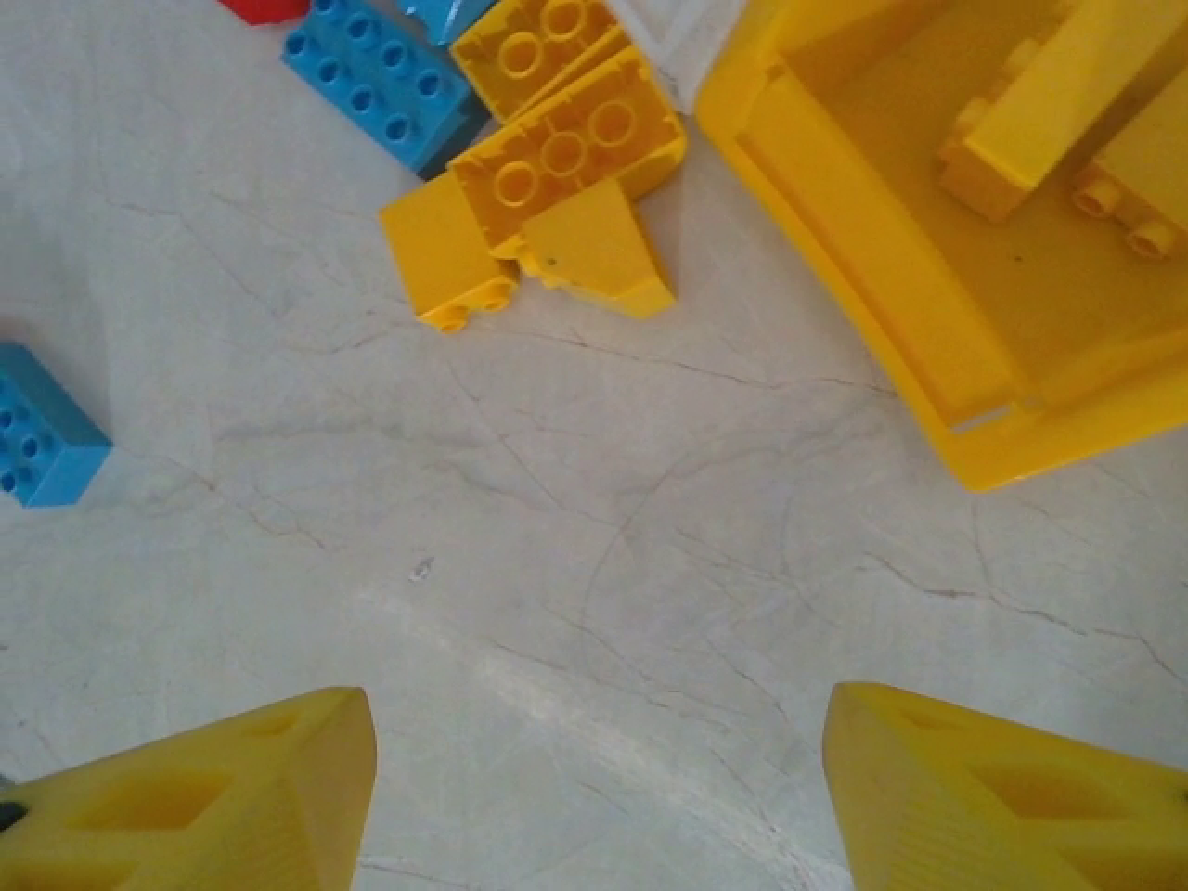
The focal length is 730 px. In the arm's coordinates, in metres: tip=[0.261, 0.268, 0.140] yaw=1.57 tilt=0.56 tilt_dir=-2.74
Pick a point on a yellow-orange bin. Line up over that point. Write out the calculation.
Yellow-orange bin: at (873, 279)
Spot straight below the gripper: (701, 587)
Offset right in the picture: about 0.047 m
Offset up in the picture: about 0.078 m
Picture right, in the arm's axes = (cos(yaw), sin(yaw)) = (cos(1.57), sin(1.57)) = (0.001, 1.000)
Picture up, in the arm's axes = (-sin(yaw), cos(yaw)) = (-1.000, 0.001)
Move = offset right * picture right + offset up * picture up = 0.047 * (0.001, 1.000) + 0.078 * (-1.000, 0.001) = (-0.078, 0.047) m
Target = tip + move = (0.261, 0.268) + (-0.078, 0.047) = (0.183, 0.315) m
Length of the move = sqrt((-0.078)^2 + 0.047^2) = 0.091 m
Lined up before moving (within 0.02 m)? 0.091 >= 0.02, so no
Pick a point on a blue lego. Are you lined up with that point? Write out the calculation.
Blue lego: at (381, 64)
Spot straight below the gripper: (701, 587)
Offset right in the picture: about -0.088 m
Offset up in the picture: about 0.159 m
Picture right, in the arm's axes = (cos(yaw), sin(yaw)) = (cos(1.57), sin(1.57)) = (0.001, 1.000)
Picture up, in the arm's axes = (-sin(yaw), cos(yaw)) = (-1.000, 0.001)
Move = offset right * picture right + offset up * picture up = -0.088 * (0.001, 1.000) + 0.159 * (-1.000, 0.001) = (-0.159, -0.088) m
Target = tip + move = (0.261, 0.268) + (-0.159, -0.088) = (0.102, 0.180) m
Length of the move = sqrt((-0.159)^2 + (-0.088)^2) = 0.182 m
Lined up (within 0.02 m)? 0.182 >= 0.02, so no
